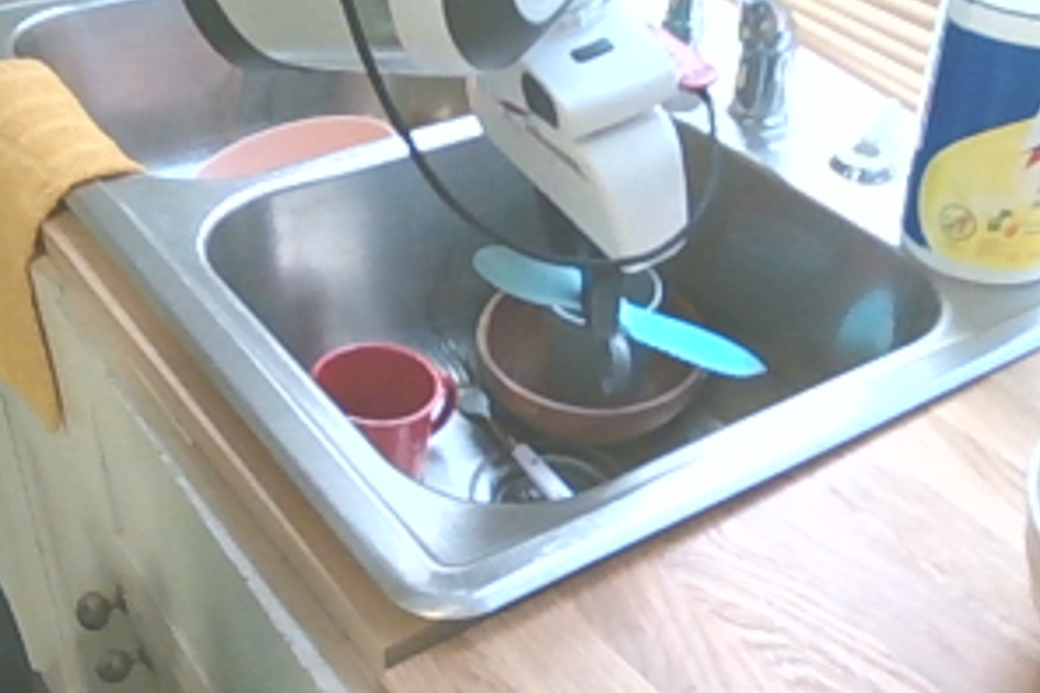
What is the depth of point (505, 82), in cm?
69.4
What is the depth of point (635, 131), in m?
0.675
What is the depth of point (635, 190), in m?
0.677
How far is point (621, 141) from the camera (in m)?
0.672
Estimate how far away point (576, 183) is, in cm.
72.2
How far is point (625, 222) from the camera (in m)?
0.682
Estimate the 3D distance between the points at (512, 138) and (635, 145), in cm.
13.4
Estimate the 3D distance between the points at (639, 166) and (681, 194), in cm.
2.9
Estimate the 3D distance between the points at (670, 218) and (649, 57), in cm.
7.9
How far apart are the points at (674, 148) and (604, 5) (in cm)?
7.9
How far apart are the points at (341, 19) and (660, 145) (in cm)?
17.0
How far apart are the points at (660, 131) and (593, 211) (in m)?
0.059
